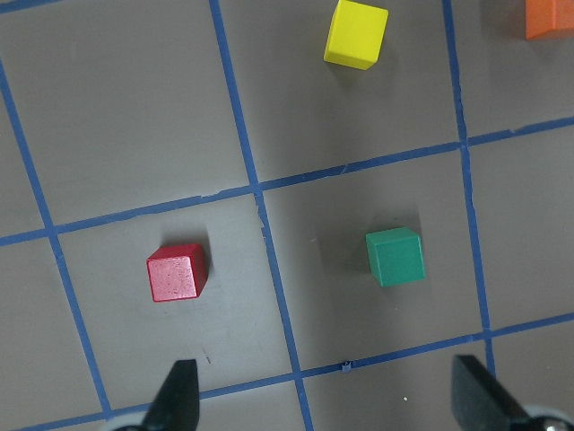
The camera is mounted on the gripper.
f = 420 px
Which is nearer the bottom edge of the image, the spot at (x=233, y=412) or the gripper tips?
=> The spot at (x=233, y=412).
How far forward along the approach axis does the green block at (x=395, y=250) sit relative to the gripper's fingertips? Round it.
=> 29 cm.
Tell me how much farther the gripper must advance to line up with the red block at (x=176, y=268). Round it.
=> 28 cm.
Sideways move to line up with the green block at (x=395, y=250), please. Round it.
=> 10 cm right.
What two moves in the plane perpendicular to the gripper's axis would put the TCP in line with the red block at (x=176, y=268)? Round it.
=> 13 cm left, then 3 cm down.
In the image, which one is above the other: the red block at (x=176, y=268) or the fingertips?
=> The red block at (x=176, y=268).
